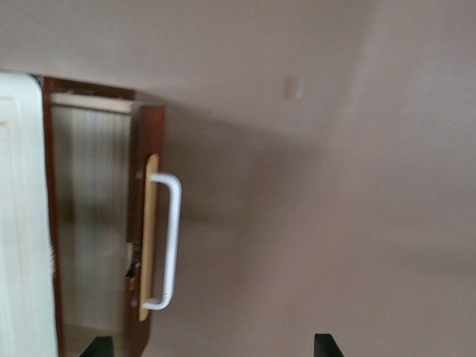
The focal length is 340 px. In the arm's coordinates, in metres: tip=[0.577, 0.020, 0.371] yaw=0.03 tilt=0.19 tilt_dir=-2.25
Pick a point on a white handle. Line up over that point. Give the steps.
White handle: pixel (170, 180)
Going straight down, the gripper lands at: (257, 175)
Offset right in the image ≈ -0.086 m
Offset up in the image ≈ 0.025 m
Image right, in the arm's axes = (cos(yaw), sin(yaw)) = (cos(0.03), sin(0.03)) = (1.000, 0.030)
Image up, in the arm's axes = (-sin(yaw), cos(yaw)) = (-0.030, 1.000)
Move = offset right × image right + offset up × image up = -0.086 × (1.000, 0.030) + 0.025 × (-0.030, 1.000) = (-0.087, 0.022) m
Target = tip + move = (0.577, 0.020) + (-0.087, 0.022) = (0.490, 0.042) m
Distance to move = √((-0.087)² + 0.022²) = 0.090 m
Lined up to begin with (within 0.02 m)? 0.090 ≥ 0.02, so no
